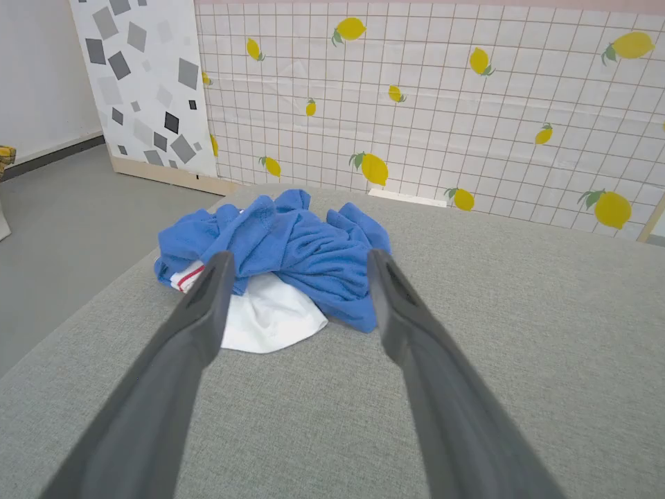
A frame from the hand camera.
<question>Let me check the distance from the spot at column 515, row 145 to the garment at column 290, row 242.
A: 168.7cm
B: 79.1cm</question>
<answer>B: 79.1cm</answer>
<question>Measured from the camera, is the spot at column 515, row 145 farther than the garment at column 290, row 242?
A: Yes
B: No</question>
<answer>A: Yes</answer>
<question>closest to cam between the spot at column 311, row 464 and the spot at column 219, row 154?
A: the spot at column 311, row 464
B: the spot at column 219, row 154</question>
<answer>A: the spot at column 311, row 464</answer>
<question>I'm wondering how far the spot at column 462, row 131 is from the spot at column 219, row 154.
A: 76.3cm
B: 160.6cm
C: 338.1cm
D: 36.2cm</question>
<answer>A: 76.3cm</answer>
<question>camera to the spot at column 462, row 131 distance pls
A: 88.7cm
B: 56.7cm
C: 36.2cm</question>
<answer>A: 88.7cm</answer>
